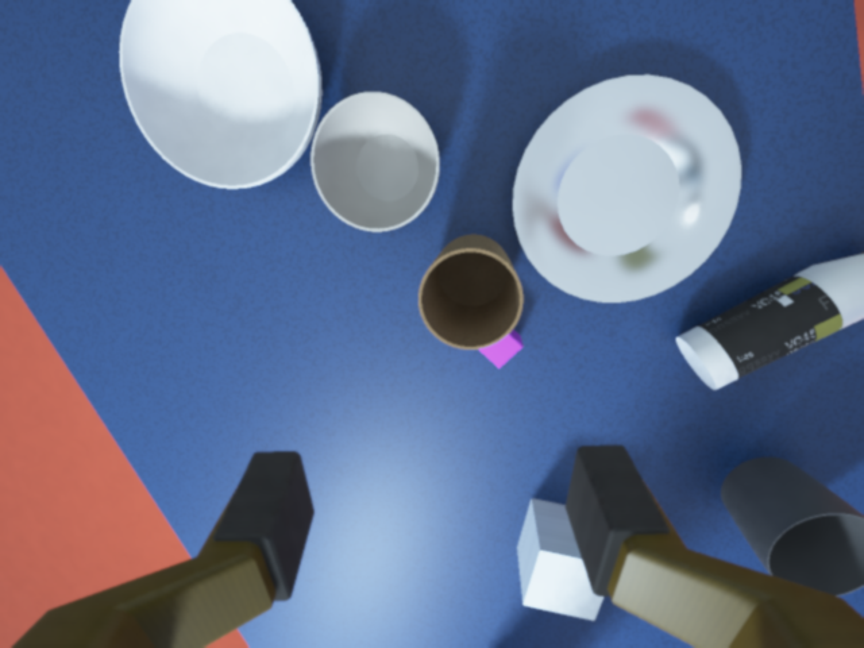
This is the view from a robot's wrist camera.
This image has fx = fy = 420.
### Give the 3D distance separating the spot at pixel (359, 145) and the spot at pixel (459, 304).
~13.7 cm.

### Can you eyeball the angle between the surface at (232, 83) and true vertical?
~90°.

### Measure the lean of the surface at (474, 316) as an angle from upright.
~1°.

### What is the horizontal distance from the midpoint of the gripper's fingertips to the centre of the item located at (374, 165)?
~10.0 cm.

